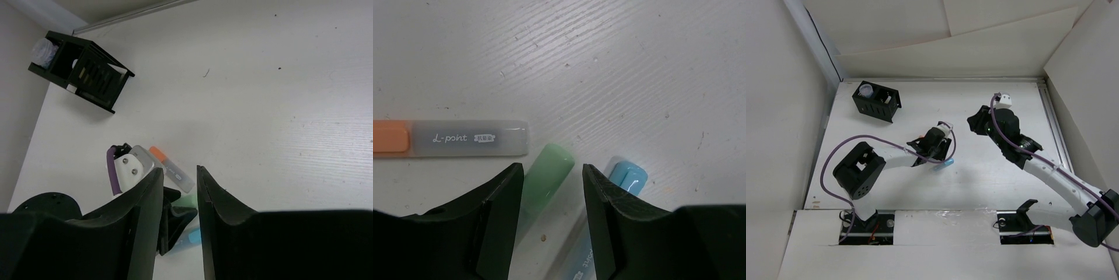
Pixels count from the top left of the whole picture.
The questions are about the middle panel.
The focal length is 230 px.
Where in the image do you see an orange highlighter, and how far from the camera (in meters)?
[391,140], 0.137 meters

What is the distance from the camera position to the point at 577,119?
0.527 ft

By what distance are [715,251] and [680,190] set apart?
0.527 feet

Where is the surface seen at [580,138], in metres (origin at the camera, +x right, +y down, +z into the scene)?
(0.014, -0.003, 0.162)

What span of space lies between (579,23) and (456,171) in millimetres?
132

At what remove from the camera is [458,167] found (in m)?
0.156

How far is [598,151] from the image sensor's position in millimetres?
164

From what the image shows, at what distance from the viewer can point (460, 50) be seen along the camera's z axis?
149 millimetres

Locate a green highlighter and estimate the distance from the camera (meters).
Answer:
[548, 175], 0.152 meters

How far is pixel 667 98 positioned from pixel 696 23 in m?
0.057

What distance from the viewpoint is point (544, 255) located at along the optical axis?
0.168 metres

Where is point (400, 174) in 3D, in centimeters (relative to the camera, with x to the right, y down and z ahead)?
(-10.9, 2.1, 15.3)

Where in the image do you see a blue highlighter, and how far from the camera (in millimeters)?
[627, 177], 155 millimeters

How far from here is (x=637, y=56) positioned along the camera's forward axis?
0.525 ft

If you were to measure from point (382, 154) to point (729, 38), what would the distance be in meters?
0.251

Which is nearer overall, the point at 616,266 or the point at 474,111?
the point at 616,266

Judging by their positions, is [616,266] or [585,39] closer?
[616,266]

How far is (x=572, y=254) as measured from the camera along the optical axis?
6.63 inches

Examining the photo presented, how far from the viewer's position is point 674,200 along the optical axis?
17.4 cm

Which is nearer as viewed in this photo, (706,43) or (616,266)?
(616,266)
